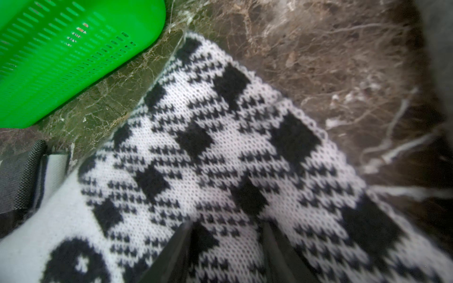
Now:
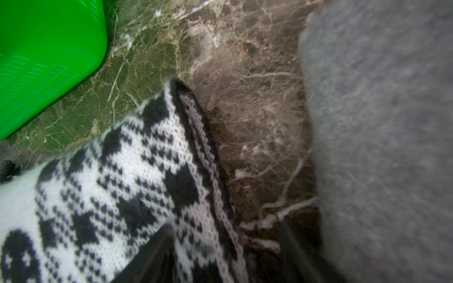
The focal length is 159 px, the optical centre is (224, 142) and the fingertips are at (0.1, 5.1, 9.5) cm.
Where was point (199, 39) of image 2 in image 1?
[271, 6]
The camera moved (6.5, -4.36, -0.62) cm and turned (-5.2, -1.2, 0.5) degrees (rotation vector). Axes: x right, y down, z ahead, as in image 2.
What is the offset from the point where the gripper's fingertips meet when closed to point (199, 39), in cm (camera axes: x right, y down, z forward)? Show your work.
Match in image 1: (271, 6)
Lens distortion: small
With the camera's turn undone = (271, 6) rotated by (5.2, 1.2, -0.5) degrees = (278, -23)
Parallax in x = 278 - 199 = 79 px
Pixels from centre = 278 - 224 = 54 px
Depth = (focal length · move right - pixels from centre · move ahead) / parallax = (159 · 6.5 - 54 · (-0.62)) / 79 = (1033.5 - (-33.48)) / 79 = 1066.98 / 79 = 13.5 cm
Right of the camera ≈ -2.1 cm
Down from the camera ≈ -8.2 cm
Offset = (right, down, depth) - fingertips = (-2.1, -8.2, 13.5) - (0.1, 5.1, 9.5) = (-2.2, -13.3, 4.0) cm
Is that point where the fingertips would close? no
